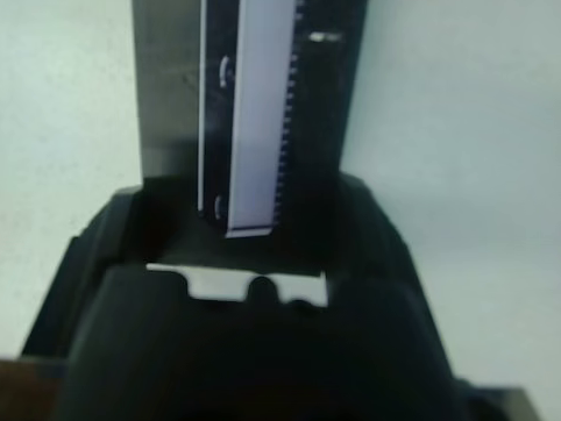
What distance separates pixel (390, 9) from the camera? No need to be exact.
120 mm

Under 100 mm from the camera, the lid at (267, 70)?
yes

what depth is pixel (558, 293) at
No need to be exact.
151 mm

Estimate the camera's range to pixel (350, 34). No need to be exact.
85 mm

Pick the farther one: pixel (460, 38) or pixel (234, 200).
pixel (460, 38)

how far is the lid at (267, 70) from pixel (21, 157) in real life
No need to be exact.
101 mm

